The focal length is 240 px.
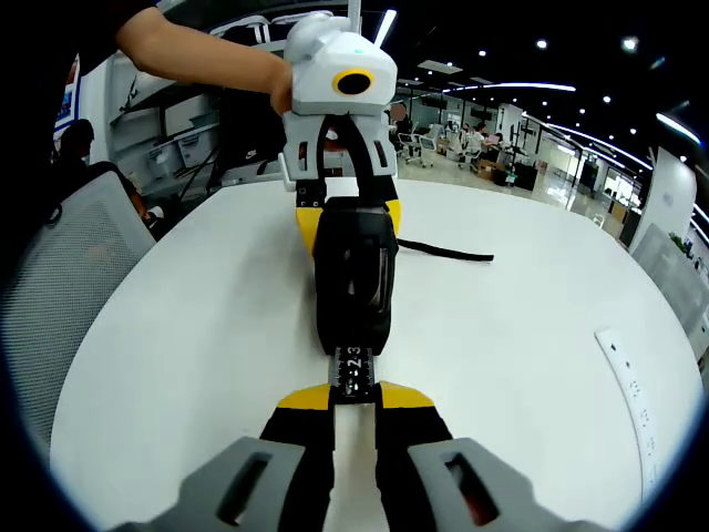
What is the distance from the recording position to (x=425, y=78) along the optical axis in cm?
400.2

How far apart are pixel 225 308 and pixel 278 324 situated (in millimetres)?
54

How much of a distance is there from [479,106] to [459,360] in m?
6.45

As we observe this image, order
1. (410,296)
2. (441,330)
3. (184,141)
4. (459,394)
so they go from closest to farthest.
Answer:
(459,394)
(441,330)
(410,296)
(184,141)

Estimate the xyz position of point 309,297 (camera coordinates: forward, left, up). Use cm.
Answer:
(19.2, 4.2, -1.9)

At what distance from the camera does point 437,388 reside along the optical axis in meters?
0.13

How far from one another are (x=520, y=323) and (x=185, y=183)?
1.28 meters

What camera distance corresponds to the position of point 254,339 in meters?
0.15

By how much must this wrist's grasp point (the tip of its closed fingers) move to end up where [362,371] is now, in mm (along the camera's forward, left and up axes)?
(2, 2, 6)

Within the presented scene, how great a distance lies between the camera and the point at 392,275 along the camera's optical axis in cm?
12.8

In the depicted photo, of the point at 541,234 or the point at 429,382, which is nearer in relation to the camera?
the point at 429,382

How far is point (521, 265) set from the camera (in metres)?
0.24

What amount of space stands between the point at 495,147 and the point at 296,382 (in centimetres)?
531.7

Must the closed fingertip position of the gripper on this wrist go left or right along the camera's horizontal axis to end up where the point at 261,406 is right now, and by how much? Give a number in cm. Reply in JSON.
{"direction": "left", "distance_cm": 6.3}

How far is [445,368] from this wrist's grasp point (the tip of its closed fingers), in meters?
0.06

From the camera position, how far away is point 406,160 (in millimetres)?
4079

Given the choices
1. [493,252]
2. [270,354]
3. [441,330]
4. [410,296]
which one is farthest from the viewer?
[493,252]

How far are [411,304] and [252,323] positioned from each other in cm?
13.0

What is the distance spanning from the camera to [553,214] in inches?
17.35

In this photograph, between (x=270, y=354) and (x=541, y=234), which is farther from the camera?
(x=541, y=234)

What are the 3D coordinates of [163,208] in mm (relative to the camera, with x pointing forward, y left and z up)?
(905, 1064, 359)

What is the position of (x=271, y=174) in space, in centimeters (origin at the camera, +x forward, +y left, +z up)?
(85.9, 36.1, 41.5)

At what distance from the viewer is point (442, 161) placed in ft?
14.72

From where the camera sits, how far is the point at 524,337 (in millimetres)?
159

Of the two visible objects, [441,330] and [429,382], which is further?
[441,330]

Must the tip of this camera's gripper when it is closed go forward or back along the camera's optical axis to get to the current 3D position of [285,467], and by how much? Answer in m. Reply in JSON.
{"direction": "back", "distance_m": 0.080}

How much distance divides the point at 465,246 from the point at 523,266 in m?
0.08
